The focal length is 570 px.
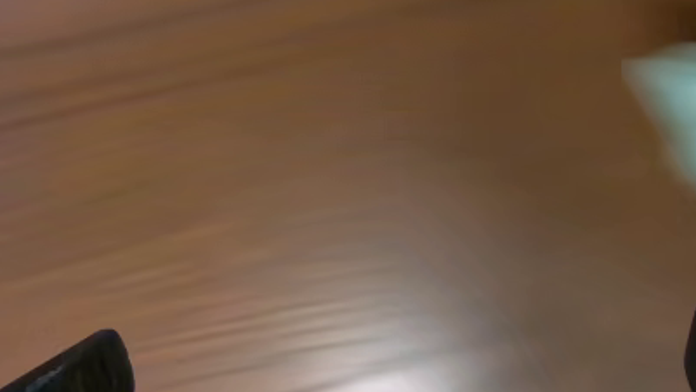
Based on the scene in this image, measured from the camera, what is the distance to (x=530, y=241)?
0.214 metres

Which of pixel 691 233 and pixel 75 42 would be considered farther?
pixel 75 42

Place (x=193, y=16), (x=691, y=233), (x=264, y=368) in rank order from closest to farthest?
(x=691, y=233), (x=193, y=16), (x=264, y=368)

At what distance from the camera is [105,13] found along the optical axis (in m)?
0.249

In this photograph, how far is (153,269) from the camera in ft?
0.875

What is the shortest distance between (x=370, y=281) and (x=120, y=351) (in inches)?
5.74

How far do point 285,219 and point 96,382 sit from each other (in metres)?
0.153

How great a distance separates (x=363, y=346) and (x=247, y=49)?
0.133m

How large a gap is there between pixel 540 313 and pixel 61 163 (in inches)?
8.77

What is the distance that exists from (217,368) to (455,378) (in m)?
0.108

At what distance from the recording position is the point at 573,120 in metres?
0.200

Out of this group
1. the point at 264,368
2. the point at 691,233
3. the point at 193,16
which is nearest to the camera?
the point at 691,233

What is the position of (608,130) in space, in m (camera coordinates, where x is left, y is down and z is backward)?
(-0.095, -0.024, -0.197)

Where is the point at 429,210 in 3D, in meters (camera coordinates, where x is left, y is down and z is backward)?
(-0.033, 0.006, -0.223)

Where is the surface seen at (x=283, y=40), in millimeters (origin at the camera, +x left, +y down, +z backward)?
(25, -63, -227)

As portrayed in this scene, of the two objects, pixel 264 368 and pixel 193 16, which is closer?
pixel 193 16

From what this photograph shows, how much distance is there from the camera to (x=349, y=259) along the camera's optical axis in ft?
0.779

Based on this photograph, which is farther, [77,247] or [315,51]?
[77,247]

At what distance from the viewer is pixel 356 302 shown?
240mm

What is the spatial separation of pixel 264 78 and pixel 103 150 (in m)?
0.086

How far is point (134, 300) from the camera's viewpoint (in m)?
0.273

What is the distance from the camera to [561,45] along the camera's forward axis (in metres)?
0.196

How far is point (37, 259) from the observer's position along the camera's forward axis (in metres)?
0.285
